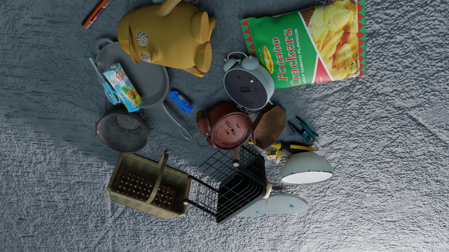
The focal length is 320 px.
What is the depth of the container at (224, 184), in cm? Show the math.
Edge pixels: (198, 209), (261, 154)
Real size ≈ 25.0 cm
Size in pixels = √((261 − 198)² + (209 − 154)²) = 84 px
Depth = focal length × real size ÷ size in pixels = 320 × 25.0 ÷ 84 = 95.2 cm
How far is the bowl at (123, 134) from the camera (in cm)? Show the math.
Edge pixels: (95, 131), (148, 131)
Real size ≈ 14.9 cm
Size in pixels = 148 − 95 = 53 px
Depth = focal length × real size ÷ size in pixels = 320 × 14.9 ÷ 53 = 90.0 cm
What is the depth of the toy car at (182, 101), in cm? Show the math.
Edge pixels: (171, 90), (190, 111)
Real size ≈ 7.8 cm
Size in pixels = √((190 − 171)² + (111 − 90)²) = 28 px
Depth = focal length × real size ÷ size in pixels = 320 × 7.8 ÷ 28 = 89.1 cm
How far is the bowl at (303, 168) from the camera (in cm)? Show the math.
Edge pixels: (280, 173), (332, 169)
Real size ≈ 15.4 cm
Size in pixels = √((332 − 280)² + (173 − 169)²) = 52 px
Depth = focal length × real size ÷ size in pixels = 320 × 15.4 ÷ 52 = 94.8 cm
